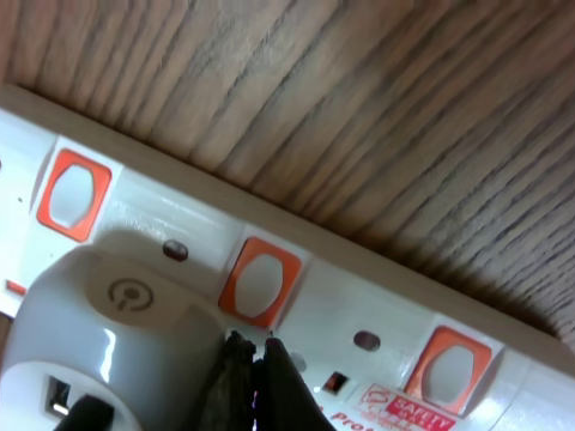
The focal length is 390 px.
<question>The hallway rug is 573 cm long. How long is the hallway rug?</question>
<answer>The hallway rug is 573 cm long.</answer>
<question>Is the spot at [303, 226] nearer than 30 cm to the camera or not? Reply YES or NO.</question>
<answer>YES</answer>
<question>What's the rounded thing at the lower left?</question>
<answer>A plug-in adapter</answer>
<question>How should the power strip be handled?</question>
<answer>Keep it dry</answer>
<question>Work out how far the spot at [201, 178] is from the socket at [363, 298]. (in cm) Number only.</question>
<answer>5.5</answer>
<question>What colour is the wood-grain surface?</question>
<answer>Brown</answer>
<question>At what distance from the camera does the spot at [231, 89] appear? (in cm) Number only.</question>
<answer>10.7</answer>
<question>Can you measure the spot at [231, 89] to the spot at [127, 220]? (in cm) Number only.</question>
<answer>4.6</answer>
